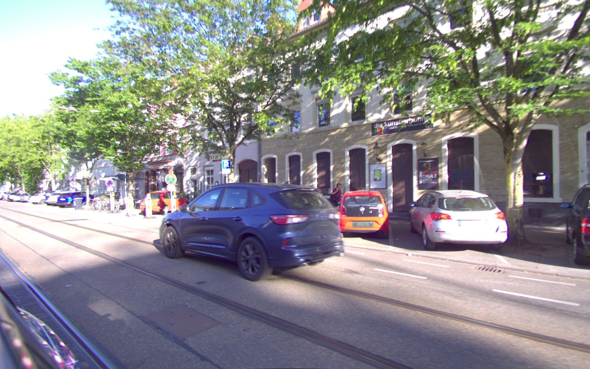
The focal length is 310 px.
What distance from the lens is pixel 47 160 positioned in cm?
3932

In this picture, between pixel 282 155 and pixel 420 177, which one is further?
pixel 282 155

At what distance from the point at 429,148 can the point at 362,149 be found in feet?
10.8

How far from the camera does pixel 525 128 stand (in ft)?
25.1

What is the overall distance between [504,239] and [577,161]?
662 cm

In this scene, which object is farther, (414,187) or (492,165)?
(414,187)

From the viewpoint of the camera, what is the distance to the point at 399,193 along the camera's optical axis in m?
14.8

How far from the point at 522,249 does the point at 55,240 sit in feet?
45.6

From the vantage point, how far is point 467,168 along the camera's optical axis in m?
13.0

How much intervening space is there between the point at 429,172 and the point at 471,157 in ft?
5.77

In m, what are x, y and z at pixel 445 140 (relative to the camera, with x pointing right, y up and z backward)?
(6.74, 1.81, -13.37)

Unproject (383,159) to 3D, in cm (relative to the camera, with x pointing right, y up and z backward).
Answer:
(462, 116, -1522)

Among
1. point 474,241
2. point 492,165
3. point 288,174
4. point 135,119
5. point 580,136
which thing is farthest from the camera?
point 135,119

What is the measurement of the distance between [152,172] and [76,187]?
2822 cm

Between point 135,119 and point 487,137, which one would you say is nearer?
point 487,137

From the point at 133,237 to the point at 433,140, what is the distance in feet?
42.0

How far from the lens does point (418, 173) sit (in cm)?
1407

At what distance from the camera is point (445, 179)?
13.4m

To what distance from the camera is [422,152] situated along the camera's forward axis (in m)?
14.0

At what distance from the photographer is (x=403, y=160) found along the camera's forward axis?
14724 mm

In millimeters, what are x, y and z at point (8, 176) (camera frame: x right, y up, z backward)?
(-57319, 1497, -62364)

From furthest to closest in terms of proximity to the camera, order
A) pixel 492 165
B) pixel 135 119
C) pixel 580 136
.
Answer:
pixel 135 119, pixel 492 165, pixel 580 136

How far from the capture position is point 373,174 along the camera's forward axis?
15551mm
